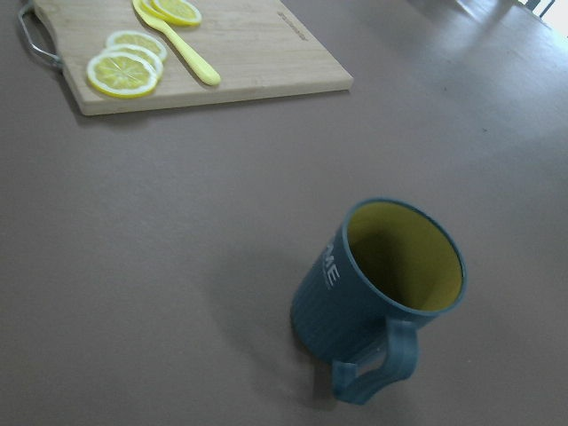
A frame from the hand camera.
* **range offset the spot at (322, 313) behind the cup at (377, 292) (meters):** 0.041
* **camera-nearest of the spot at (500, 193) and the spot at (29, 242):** spot at (29, 242)
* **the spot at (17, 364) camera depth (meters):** 0.225
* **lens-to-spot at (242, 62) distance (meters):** 0.464
